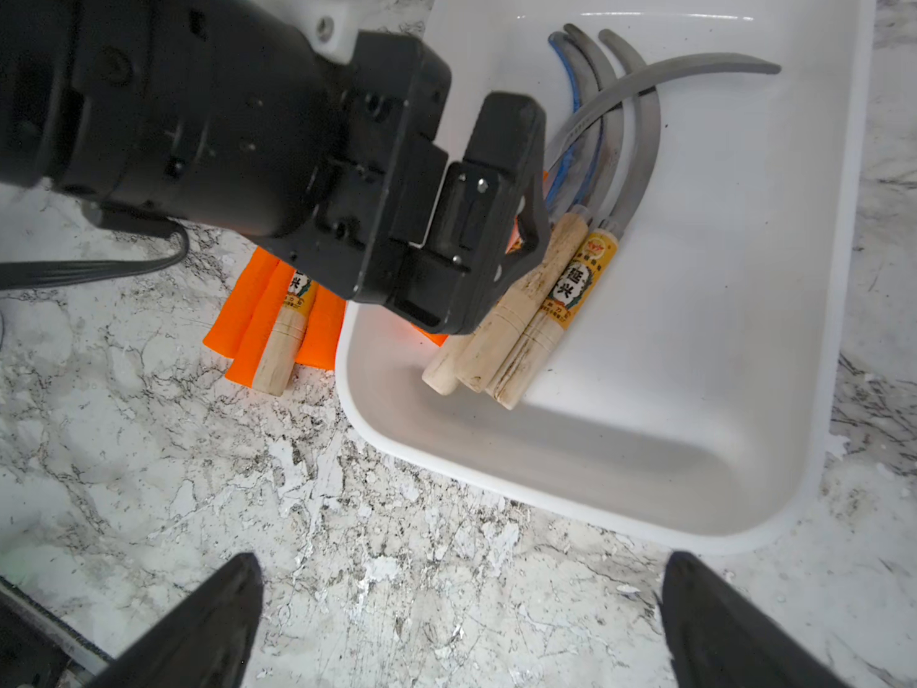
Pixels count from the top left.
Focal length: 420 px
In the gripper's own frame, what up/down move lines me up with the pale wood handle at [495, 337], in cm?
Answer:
2.9 cm down.
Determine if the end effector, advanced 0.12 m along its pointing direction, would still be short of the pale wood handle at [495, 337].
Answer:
Yes.
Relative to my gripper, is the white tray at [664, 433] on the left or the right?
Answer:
Right.
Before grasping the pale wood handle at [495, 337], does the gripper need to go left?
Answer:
No.
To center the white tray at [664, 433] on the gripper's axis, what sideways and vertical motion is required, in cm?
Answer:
13.3 cm right; 7.7 cm down.
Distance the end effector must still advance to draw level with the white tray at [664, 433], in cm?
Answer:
Around 14.9 cm.
